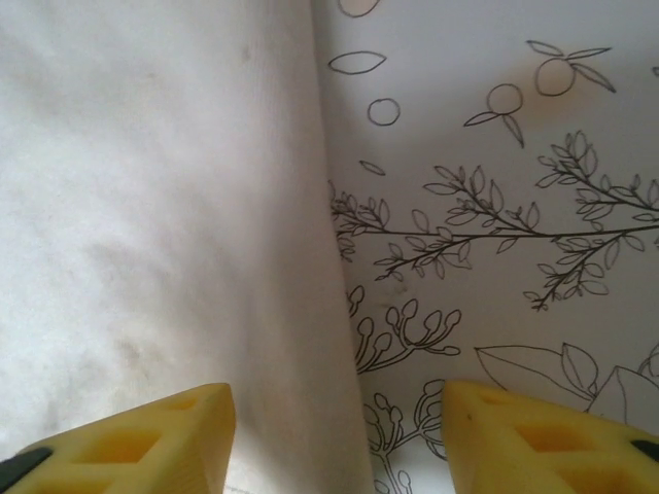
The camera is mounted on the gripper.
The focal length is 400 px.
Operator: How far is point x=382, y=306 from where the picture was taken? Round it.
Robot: 9cm.
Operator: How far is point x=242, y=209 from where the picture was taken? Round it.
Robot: 9cm.
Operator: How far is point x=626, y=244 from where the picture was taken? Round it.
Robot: 8cm.
